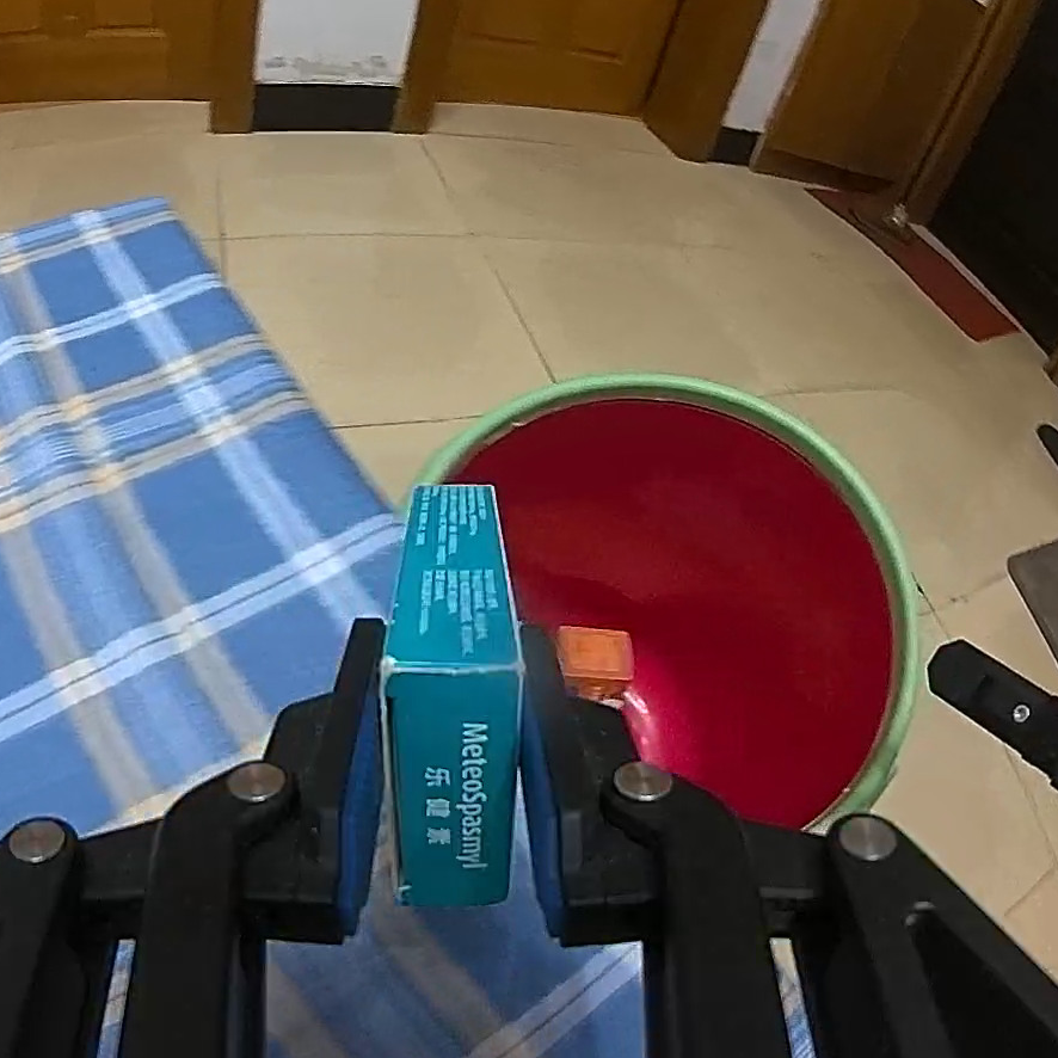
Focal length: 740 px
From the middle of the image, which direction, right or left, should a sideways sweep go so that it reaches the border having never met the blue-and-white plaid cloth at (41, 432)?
right

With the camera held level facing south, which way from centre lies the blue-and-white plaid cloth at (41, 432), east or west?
east

